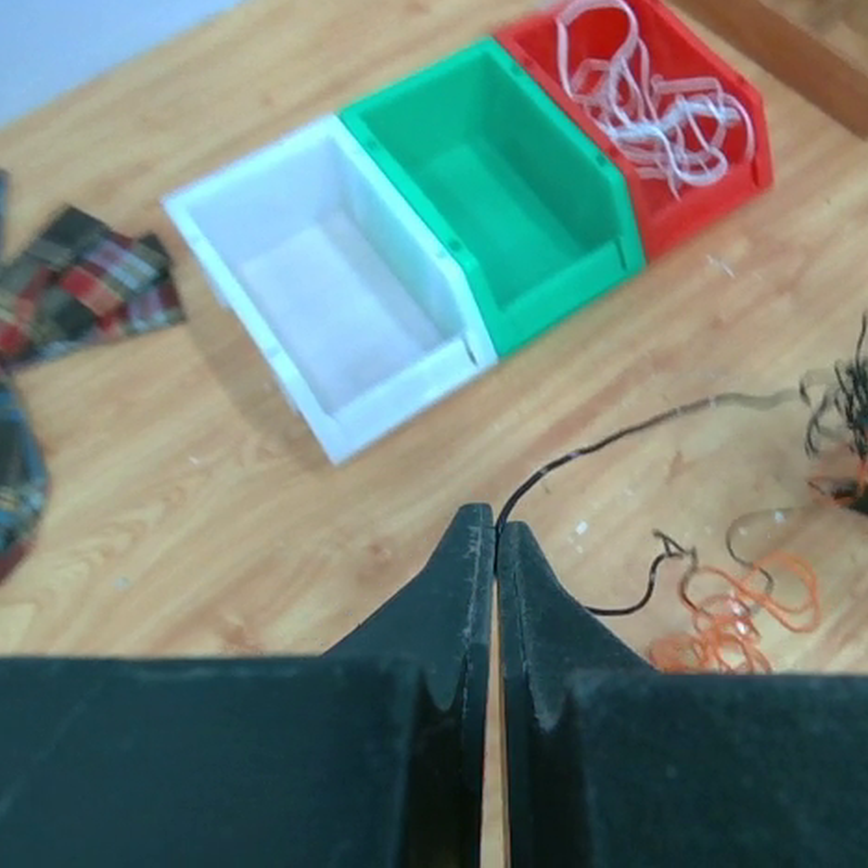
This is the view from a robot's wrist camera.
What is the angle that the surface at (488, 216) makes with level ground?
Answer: 1°.
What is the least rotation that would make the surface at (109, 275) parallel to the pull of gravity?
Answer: 85°.
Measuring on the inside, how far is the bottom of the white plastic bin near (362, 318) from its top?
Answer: 7.6 centimetres.
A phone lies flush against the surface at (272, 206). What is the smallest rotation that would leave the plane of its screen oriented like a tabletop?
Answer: 90°.
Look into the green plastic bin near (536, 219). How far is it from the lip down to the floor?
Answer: 7.6 centimetres.
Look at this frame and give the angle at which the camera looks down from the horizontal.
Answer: 69°.
